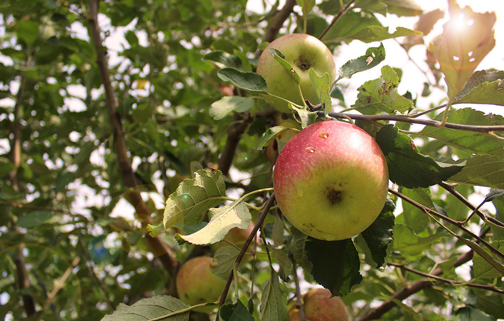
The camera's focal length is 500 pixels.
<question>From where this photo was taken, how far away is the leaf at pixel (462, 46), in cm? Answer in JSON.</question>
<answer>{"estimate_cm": 27.9}</answer>
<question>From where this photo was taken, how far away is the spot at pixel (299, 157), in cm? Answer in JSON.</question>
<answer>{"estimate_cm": 32.2}</answer>
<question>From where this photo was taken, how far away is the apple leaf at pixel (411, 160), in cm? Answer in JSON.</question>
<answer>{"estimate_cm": 33.0}</answer>
